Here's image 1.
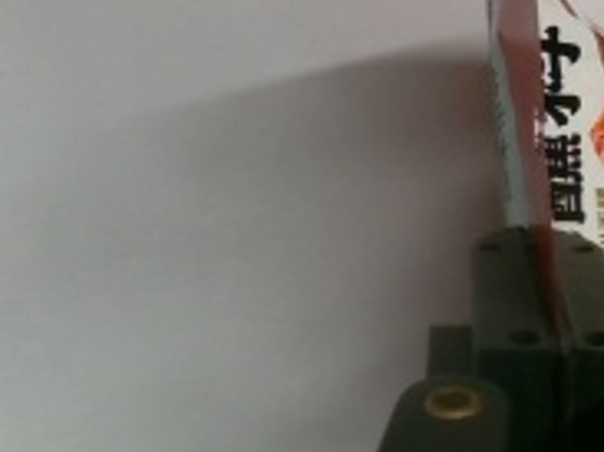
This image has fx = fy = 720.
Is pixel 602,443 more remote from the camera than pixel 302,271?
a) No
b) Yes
a) No
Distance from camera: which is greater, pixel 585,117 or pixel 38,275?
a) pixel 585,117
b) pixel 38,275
a) pixel 585,117
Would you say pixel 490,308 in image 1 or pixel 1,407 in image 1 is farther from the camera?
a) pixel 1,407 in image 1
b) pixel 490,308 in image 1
a) pixel 1,407 in image 1
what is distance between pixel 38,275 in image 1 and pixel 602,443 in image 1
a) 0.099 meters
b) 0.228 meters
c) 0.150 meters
c) 0.150 meters
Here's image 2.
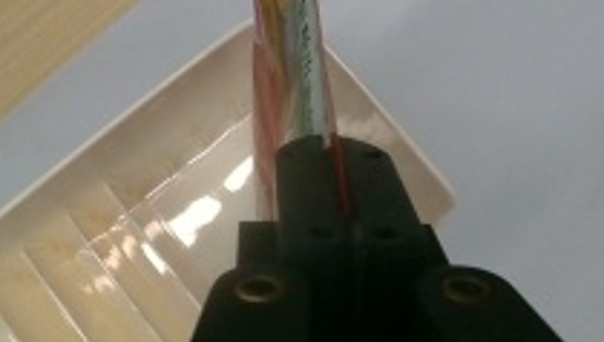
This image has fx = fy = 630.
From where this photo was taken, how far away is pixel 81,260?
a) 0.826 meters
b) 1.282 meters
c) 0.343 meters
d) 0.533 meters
c) 0.343 meters
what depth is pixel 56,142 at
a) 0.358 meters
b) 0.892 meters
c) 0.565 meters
a) 0.358 meters
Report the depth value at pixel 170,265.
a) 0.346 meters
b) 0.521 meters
a) 0.346 meters
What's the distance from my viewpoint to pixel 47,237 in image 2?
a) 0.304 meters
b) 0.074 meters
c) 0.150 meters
a) 0.304 meters
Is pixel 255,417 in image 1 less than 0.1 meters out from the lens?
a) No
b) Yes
a) No
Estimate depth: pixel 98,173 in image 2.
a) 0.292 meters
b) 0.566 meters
a) 0.292 meters
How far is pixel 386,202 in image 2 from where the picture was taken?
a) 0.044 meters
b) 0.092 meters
b) 0.092 meters
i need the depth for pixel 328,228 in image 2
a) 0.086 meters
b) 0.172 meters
a) 0.086 meters
